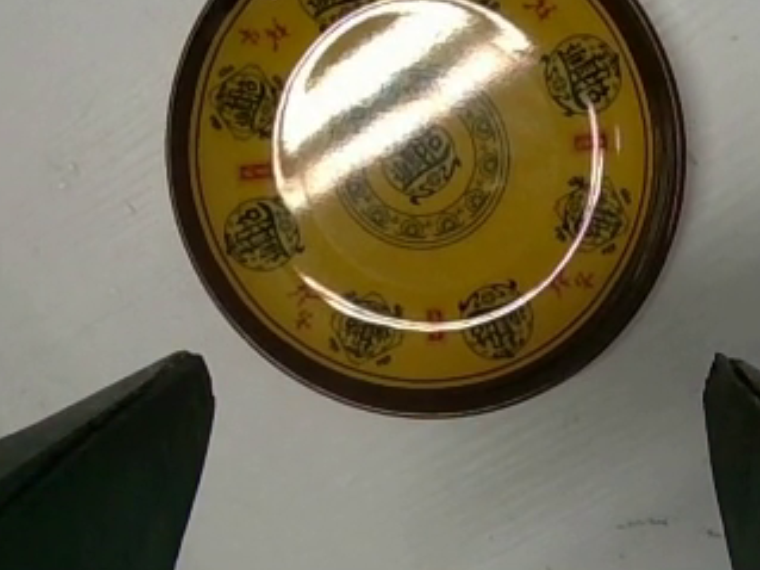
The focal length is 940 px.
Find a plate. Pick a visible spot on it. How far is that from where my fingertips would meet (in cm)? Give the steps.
Where the fingertips would meet: at (456, 380), depth: about 14.9 cm
Plate: at (430, 144), depth: about 27.7 cm
Ahead = object depth - fingertip depth = 27.7 - 14.9 = 12.8 cm
Right of the fingertips: about -1.3 cm
Down from the fingertips: about -5.6 cm
Distance = sqrt(ahead^2 + right^2 + down^2) = sqrt(12.8^2 + (-1.3)^2 + (-5.6)^2) = 14.0 cm
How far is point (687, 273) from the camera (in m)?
0.28
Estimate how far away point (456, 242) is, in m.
0.28
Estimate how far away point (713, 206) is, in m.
0.27
